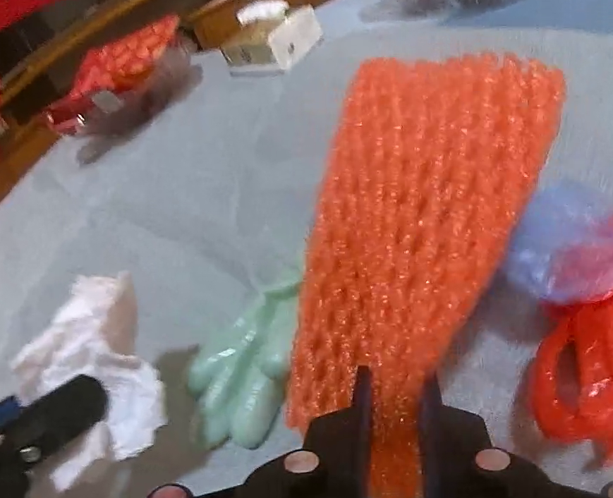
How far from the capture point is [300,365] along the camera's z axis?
135 millimetres

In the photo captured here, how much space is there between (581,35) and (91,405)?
1.357 feet

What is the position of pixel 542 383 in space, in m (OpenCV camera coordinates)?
(0.068, 0.040, 0.110)

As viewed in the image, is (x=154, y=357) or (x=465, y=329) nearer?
(x=465, y=329)

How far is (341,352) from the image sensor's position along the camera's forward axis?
0.400ft

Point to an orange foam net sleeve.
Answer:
[429, 224]

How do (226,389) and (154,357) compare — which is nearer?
(226,389)

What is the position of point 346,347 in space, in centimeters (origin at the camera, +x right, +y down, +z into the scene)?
(1.1, 2.8, 12.0)

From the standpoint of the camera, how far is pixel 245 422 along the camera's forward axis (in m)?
0.163

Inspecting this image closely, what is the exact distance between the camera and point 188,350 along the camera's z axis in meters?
0.228

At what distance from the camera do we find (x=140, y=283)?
29.6cm

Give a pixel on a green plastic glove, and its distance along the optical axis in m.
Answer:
(246, 372), 0.177 m

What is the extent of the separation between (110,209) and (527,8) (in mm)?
536

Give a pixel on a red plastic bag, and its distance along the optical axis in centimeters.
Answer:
(606, 351), 9.8 centimeters

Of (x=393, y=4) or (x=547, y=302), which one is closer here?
(x=547, y=302)

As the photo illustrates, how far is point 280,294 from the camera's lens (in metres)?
0.193

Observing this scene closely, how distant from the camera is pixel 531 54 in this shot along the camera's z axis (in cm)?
29.6

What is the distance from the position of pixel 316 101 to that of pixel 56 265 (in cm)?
30.4

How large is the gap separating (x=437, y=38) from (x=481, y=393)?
36.2cm

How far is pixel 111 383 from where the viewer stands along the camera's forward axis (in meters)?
0.138
